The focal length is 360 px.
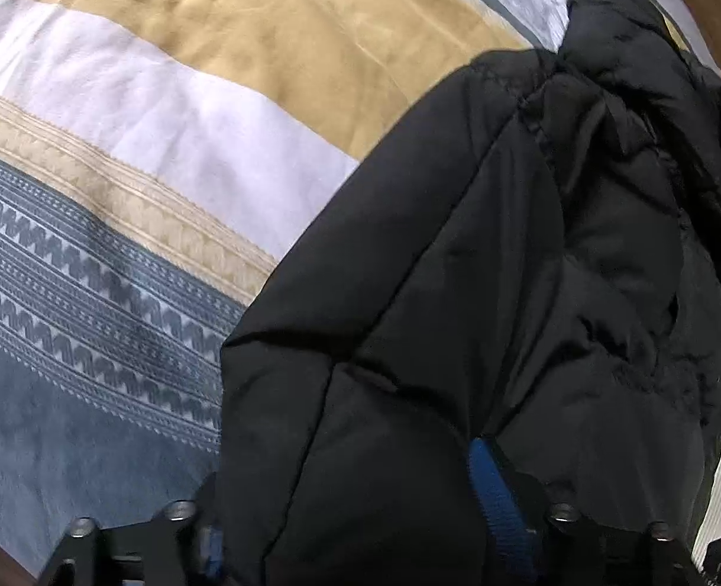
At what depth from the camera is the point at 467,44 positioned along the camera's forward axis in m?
0.185

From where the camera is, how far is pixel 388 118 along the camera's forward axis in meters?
0.163

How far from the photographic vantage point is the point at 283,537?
0.059 meters

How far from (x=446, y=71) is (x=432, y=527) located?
0.209 m

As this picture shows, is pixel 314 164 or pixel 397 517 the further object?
pixel 314 164

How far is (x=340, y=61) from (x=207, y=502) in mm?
182

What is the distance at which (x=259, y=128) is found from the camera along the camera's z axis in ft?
0.471

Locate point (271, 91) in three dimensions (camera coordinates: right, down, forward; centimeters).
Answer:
(-3.9, -9.0, 14.1)

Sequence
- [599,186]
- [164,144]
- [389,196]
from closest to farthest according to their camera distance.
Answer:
[389,196] < [164,144] < [599,186]

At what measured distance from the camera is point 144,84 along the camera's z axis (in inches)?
4.67

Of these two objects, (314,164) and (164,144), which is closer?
(164,144)

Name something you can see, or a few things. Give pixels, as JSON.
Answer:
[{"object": "bed", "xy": [126, 176]}, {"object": "big jacket", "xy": [482, 308]}]

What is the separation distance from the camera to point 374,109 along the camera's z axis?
0.524 ft

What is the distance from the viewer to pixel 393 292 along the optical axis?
90mm

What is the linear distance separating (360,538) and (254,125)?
0.505 ft

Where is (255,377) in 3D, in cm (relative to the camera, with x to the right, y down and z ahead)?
(-2.5, 1.9, 8.1)

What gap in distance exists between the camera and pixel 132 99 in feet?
0.377

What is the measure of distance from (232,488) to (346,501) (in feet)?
0.082
